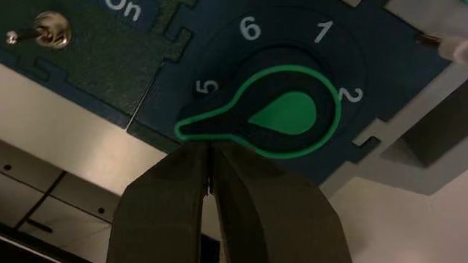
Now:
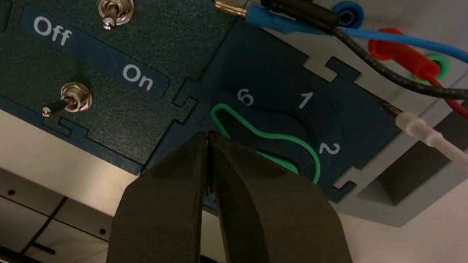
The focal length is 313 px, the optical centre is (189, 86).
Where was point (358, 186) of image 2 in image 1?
[382, 143]
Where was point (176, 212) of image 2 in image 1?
on the gripper
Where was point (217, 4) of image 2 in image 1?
out of view
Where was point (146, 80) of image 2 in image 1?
[133, 7]
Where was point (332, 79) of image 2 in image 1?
[356, 3]
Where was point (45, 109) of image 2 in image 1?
[11, 34]
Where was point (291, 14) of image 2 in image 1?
out of view
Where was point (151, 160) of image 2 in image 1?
[142, 110]
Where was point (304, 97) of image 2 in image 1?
[321, 27]
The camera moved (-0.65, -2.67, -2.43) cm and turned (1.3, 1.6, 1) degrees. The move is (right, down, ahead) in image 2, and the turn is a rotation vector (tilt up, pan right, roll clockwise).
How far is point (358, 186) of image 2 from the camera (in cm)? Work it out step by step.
Match in image 1: (382, 143)
Lens distortion: small
Corrected for the turn = (382, 143) rotated by (-1.3, -1.6, -1) degrees = (372, 146)
Parallax in y = 146 − 186 = -40 px
Pixels from centre = 146 − 86 = 60 px
Depth = (focal length × move down − pixels from centre × move ahead) / parallax = (313 × (-2.67) − 60 × (-2.43)) / (-40) = (-835.71 − (-145.8)) / (-40) = -689.91 / (-40) = 17.2 cm
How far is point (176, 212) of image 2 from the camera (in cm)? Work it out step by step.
Match in image 1: it moves with the camera, so can't triangulate
Depth ≈ 7.2 cm
